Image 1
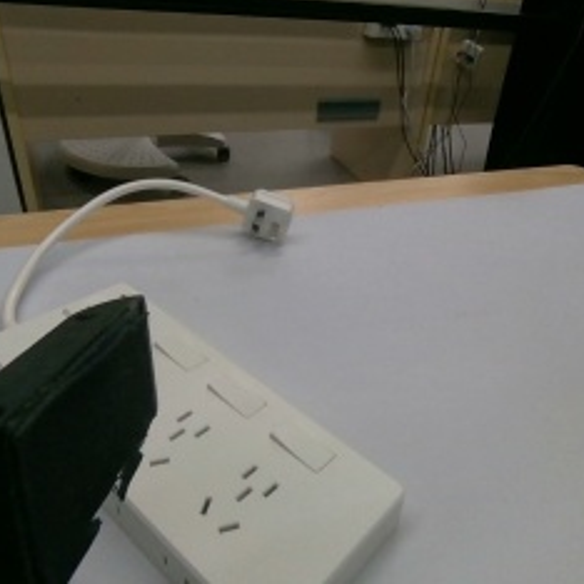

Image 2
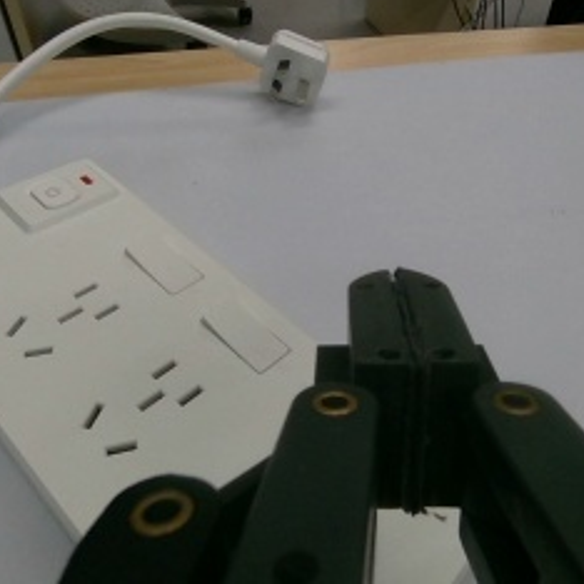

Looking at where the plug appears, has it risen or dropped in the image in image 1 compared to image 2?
dropped

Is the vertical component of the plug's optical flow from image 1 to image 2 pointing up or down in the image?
up

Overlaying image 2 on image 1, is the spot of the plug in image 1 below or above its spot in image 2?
below

